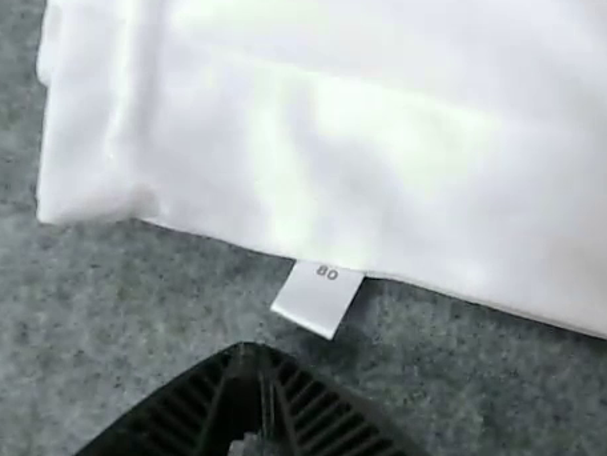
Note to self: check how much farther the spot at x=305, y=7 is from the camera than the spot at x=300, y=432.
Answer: Around 0.036 metres
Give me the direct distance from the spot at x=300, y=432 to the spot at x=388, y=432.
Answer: Around 0.015 metres
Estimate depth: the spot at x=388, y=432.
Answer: Around 0.100 metres
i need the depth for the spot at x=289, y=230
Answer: Around 0.131 metres
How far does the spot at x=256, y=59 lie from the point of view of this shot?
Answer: Around 0.135 metres
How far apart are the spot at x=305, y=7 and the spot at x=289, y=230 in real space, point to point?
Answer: Around 0.050 metres
